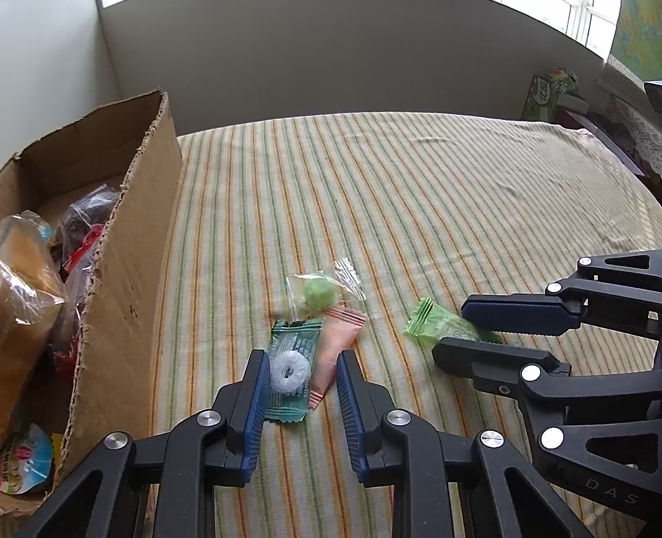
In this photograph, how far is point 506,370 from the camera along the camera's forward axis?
0.315ft

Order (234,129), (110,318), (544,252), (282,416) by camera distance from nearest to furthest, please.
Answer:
(110,318)
(282,416)
(544,252)
(234,129)

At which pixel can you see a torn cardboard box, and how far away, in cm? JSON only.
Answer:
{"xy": [125, 247], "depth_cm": 10.0}

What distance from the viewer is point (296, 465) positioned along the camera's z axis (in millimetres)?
99

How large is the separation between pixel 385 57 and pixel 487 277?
0.65 m

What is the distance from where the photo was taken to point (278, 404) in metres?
0.11

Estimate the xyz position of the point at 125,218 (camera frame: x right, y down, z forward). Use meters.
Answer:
(-0.078, -0.020, 0.100)

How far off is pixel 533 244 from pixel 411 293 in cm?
10.7

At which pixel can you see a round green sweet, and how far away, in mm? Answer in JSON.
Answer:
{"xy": [321, 292], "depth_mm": 144}

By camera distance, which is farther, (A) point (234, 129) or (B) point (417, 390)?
(A) point (234, 129)

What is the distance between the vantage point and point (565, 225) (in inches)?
7.83

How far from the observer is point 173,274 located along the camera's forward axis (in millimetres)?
153

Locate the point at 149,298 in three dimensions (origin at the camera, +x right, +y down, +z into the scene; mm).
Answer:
(-84, 13, 127)

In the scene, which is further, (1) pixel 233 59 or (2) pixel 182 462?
(1) pixel 233 59

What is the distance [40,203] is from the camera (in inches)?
7.42

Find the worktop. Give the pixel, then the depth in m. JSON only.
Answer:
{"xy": [408, 196], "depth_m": 0.200}

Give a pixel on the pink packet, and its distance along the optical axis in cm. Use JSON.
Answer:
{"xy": [339, 336], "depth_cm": 13.3}

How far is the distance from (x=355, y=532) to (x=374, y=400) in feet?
0.18

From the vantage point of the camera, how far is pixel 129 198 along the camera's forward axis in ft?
0.34

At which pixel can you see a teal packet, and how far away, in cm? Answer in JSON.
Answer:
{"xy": [290, 373], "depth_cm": 11.8}

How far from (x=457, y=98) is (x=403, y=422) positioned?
0.87m

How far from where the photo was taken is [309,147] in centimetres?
23.3
